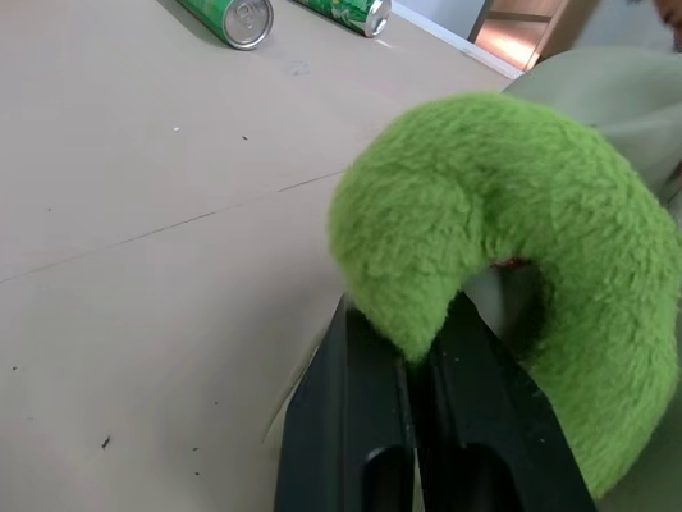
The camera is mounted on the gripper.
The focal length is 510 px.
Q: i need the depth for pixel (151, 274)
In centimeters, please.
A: Roughly 22.6 centimeters.
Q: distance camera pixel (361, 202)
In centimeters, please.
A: Roughly 6.8 centimeters.
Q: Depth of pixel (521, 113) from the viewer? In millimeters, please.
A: Roughly 69 millimeters.
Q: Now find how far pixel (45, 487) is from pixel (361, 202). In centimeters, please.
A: Roughly 14.4 centimeters.
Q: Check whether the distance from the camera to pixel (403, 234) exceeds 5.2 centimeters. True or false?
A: True.
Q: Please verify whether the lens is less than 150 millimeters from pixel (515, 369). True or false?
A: True.
